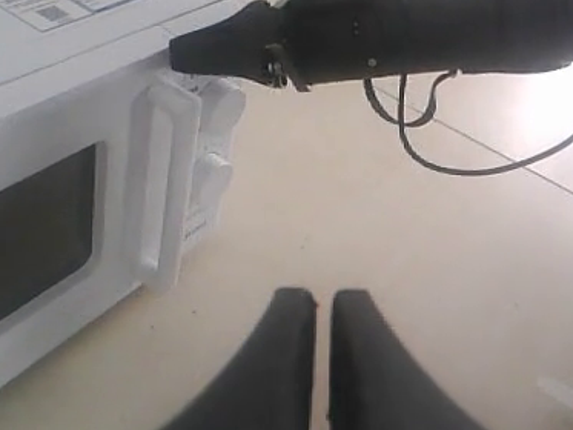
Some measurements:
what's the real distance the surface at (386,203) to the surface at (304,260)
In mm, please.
134 millimetres or so.
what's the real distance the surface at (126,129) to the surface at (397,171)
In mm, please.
423 millimetres or so.
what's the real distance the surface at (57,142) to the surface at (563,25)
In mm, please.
311 millimetres or so.
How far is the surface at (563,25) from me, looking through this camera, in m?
Roughly 0.436 metres.
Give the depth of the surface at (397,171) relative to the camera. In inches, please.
It's 33.9 inches away.
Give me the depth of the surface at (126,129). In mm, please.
It's roughly 509 millimetres from the lens.
